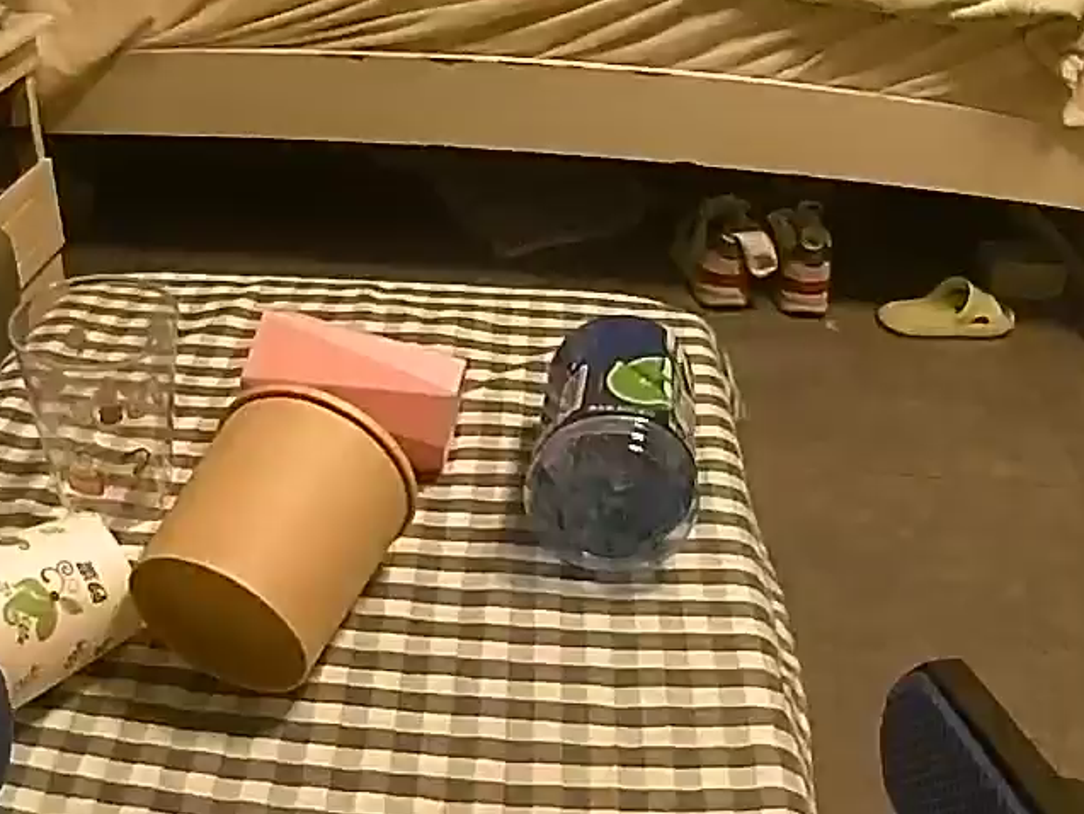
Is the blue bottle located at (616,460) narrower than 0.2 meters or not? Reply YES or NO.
YES
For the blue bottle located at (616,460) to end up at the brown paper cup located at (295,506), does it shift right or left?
Left
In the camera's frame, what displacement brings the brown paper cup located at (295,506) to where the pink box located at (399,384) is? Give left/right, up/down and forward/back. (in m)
Right by 0.031 meters, up by 0.040 meters, forward by 0.104 meters
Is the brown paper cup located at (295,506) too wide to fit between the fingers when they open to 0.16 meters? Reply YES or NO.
NO
